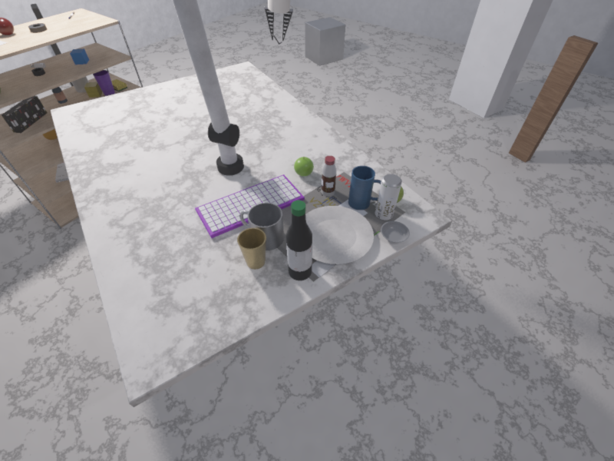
Q1. Looking from the camera, how much further away is pixel (232, 155) than the bottle near (299, 243)?
A1. 35.2 centimeters

Q2. Depth reading at the plate near (338, 234)?
A2. 95.3 centimeters

Q3. Need depth of the can near (387, 197) from the camera.
A3. 92.5 centimeters

